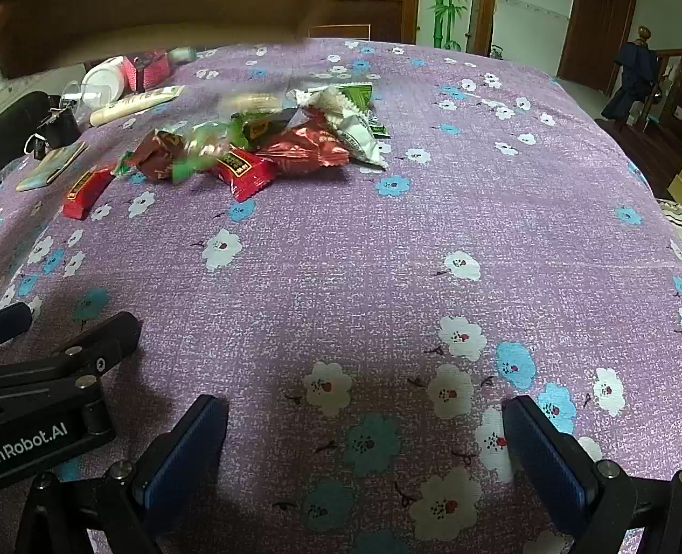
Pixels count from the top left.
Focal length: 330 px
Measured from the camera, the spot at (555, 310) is 12.5 cm away.
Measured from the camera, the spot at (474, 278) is 14.1 cm away.
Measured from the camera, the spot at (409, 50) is 40.2 cm away.
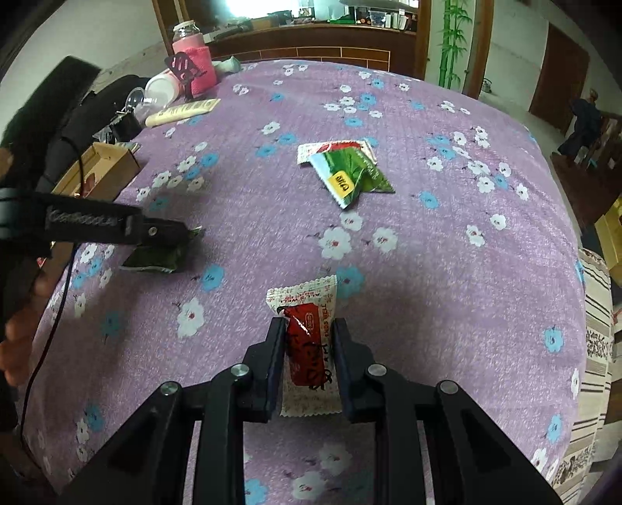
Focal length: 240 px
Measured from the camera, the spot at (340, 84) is 29.8 cm away.
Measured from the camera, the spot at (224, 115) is 28.4 cm away.
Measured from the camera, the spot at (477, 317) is 12.2 cm away.
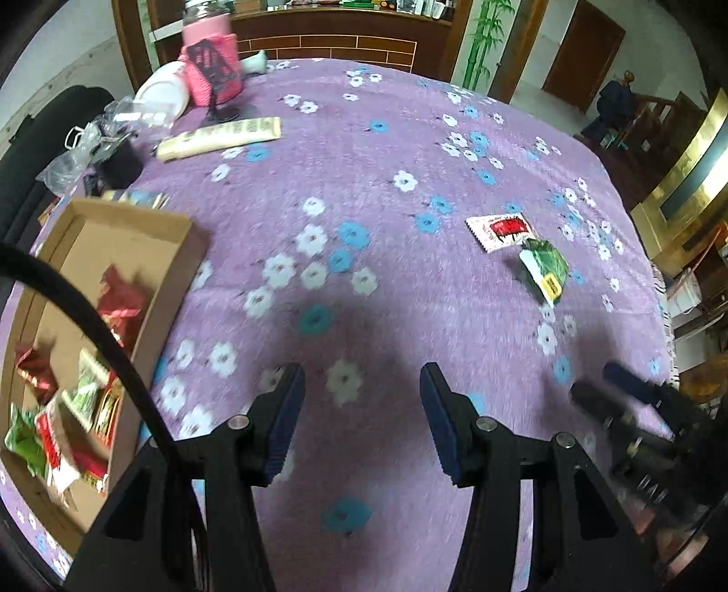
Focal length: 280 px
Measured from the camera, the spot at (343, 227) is 20.7 cm away.
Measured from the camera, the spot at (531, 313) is 19.2 cm away.
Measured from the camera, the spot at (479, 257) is 20.9 cm away.
